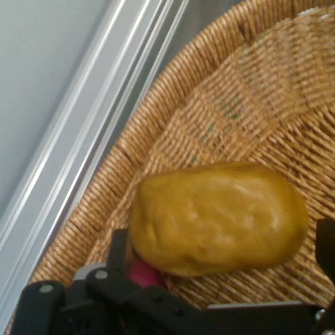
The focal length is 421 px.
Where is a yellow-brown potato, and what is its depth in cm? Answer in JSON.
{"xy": [218, 218], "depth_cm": 20.2}
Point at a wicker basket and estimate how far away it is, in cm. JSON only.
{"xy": [256, 91], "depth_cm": 26.2}
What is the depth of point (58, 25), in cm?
44.2
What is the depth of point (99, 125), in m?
0.439
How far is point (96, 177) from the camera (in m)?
0.224
